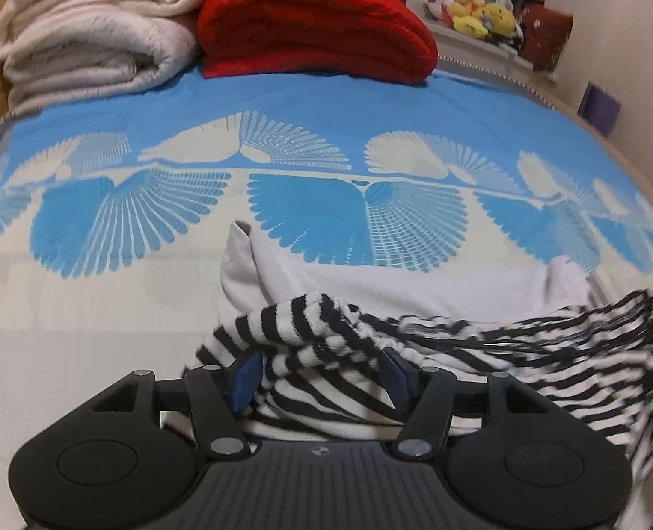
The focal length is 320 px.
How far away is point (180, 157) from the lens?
13.75 inches

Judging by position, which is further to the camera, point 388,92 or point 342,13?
point 388,92

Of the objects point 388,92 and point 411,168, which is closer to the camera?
point 411,168

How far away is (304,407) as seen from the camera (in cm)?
14.8

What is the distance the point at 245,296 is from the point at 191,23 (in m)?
0.692

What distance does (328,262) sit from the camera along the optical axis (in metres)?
0.280

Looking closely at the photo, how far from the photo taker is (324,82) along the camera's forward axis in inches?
23.77

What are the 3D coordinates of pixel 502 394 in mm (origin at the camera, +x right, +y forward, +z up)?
(50, 75, -36)

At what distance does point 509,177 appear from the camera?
456 mm

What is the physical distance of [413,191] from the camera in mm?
375

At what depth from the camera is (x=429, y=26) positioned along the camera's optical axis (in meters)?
0.953

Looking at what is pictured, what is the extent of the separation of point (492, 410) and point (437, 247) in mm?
262

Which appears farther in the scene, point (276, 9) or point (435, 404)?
point (276, 9)

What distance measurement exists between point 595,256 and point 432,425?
19.19 inches

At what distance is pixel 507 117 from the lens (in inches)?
26.67

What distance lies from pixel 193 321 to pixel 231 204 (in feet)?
0.447

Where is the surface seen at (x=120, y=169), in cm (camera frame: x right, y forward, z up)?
(-25.8, 32.7, 12.3)

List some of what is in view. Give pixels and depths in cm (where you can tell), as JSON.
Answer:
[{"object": "folded cream blanket", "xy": [87, 54]}, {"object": "bedspread", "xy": [313, 119], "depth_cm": 46.7}, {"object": "folded red blanket", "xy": [313, 34], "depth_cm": 55.3}, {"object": "plain white cloth", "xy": [417, 286]}, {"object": "black-and-white striped garment", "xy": [480, 345]}]
